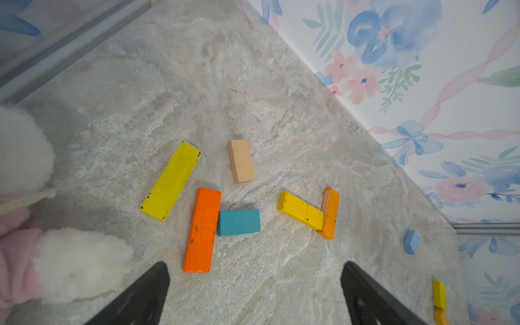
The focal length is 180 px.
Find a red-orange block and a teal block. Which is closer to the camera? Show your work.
Red-orange block: pixel (197, 254), depth: about 20.7 cm
Teal block: pixel (237, 222), depth: about 24.0 cm
Depths: 20.7 < 24.0
Answer: red-orange block
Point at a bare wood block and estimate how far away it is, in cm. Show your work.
Location: (239, 149)
Edges: (237, 140), (245, 182)
Span in the image = sqrt((245 - 237)^2 + (182 - 140)^2) = 43 px
Real span: about 5.9 cm
Depth = focal length * real span / span in the image = 180 * 5.9 / 43 = 24.7 cm
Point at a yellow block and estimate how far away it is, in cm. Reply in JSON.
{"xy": [159, 201], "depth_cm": 20.0}
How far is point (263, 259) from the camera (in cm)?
26.0
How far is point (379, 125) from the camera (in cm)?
51.9
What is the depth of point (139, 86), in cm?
23.0
